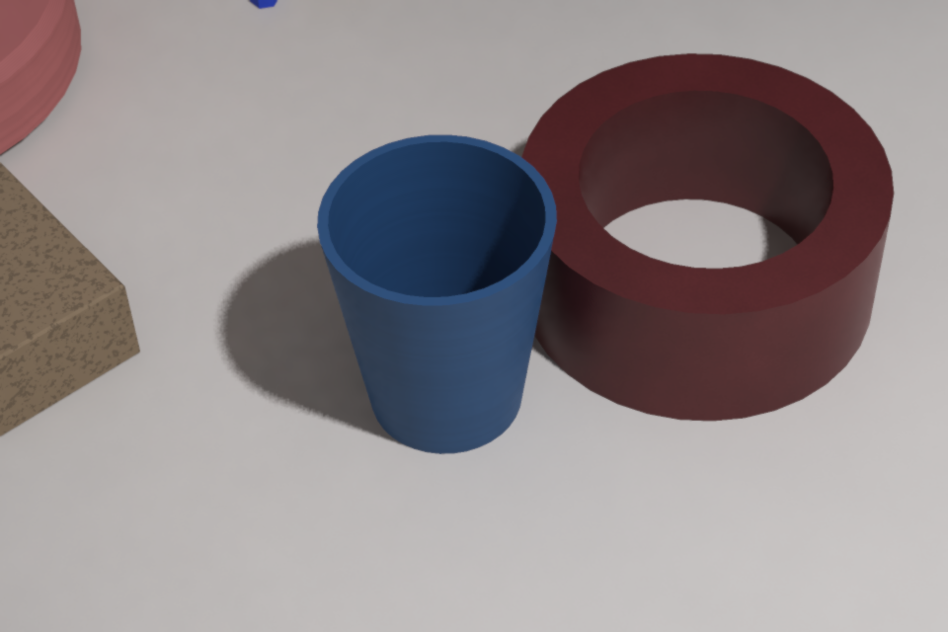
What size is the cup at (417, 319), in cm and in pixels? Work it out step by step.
Real size ≈ 9.2 cm
Endpoints: (394, 437), (453, 135)
Size in pixels = √((453 - 394)² + (437 - 135)²) = 308 px
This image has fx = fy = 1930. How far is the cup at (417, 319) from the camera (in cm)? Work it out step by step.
Distance = focal length × real size / size in pixels = 1930 × 9.2 / 308 = 57.6 cm
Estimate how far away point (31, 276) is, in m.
0.578
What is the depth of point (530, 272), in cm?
51.4
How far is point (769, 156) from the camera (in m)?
0.611
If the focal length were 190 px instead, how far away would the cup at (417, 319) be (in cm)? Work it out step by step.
Distance = focal length × real size / size in pixels = 190 × 9.2 / 308 = 5.7 cm
